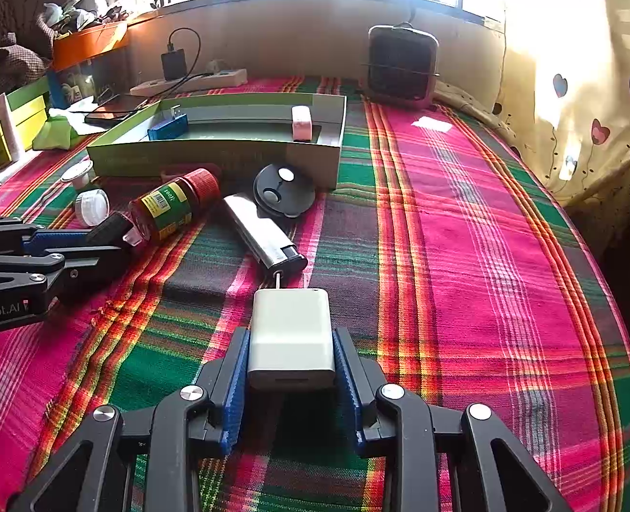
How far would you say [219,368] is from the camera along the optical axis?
0.288 ft

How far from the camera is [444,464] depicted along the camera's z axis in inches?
3.60

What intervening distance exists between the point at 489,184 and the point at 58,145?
0.566m

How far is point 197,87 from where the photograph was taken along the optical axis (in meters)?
0.487

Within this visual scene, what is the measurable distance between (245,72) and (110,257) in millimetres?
541

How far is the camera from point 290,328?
0.364 feet

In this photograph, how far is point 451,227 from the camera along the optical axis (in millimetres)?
195

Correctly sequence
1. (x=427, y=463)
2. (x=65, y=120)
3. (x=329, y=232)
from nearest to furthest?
(x=427, y=463), (x=329, y=232), (x=65, y=120)

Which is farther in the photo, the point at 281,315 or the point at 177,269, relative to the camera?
the point at 177,269

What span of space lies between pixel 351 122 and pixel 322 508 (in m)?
0.365

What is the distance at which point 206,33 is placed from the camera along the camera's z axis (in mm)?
516

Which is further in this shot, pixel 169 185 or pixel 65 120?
pixel 65 120

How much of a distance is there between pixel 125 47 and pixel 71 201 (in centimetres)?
64.3

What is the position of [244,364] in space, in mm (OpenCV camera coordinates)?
(-25, 38, 98)

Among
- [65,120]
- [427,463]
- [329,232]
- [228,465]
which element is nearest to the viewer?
[427,463]

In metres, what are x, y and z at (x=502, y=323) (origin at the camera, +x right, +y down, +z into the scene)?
(0.106, 0.037, 0.139)

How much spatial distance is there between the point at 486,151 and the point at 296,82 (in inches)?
15.09

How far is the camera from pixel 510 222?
0.684 feet

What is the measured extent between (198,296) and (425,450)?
12.7 centimetres

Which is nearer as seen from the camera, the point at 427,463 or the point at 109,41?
the point at 427,463

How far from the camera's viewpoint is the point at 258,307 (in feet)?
0.388

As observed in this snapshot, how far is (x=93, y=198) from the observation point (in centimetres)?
16.9

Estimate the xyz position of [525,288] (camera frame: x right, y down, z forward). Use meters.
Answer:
(0.138, 0.020, 0.157)
